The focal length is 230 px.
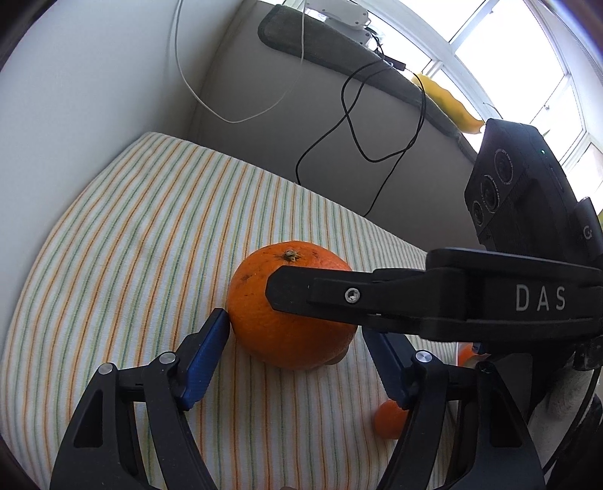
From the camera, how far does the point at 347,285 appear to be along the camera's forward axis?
2.78 inches

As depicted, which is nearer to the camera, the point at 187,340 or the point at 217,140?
the point at 187,340

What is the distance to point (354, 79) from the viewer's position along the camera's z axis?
28.9 cm

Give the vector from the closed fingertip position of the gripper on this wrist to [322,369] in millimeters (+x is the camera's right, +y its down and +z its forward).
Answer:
(17, 44, 6)

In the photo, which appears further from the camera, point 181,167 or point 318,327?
point 181,167

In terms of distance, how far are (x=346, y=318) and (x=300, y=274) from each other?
25mm

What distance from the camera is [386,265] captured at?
0.772 feet

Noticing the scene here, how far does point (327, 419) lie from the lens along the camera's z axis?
0.115m

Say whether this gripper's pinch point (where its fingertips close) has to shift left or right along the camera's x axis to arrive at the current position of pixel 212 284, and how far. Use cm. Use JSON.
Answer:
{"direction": "left", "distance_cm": 5.2}

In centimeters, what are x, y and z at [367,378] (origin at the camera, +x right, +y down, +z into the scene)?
(5.3, 9.6, 14.8)

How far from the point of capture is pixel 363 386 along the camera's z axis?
0.142 meters

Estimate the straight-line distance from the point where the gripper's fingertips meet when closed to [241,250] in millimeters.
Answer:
59

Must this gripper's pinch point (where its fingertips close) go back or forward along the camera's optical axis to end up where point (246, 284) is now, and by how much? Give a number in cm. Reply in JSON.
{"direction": "back", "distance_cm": 2.6}

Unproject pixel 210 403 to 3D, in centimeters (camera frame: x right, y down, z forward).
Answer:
(-4.4, 7.9, 9.3)

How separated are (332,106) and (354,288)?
365 millimetres

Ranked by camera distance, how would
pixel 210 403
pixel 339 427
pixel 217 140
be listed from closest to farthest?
pixel 210 403
pixel 339 427
pixel 217 140

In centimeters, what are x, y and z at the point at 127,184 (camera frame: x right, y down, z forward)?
(-13.0, -5.0, 13.7)

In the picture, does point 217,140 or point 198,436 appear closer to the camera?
point 198,436

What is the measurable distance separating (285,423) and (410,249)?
0.888ft

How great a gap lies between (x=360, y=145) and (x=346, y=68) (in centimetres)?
14.8

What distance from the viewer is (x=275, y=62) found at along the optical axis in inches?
10.76

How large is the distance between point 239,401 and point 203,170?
0.590 feet

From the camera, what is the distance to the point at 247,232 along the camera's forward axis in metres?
0.171

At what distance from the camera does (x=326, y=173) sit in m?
0.433

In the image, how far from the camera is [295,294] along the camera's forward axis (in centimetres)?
8.4

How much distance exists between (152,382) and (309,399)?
0.097 meters

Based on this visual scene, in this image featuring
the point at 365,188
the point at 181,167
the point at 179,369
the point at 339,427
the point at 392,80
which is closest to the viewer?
the point at 179,369
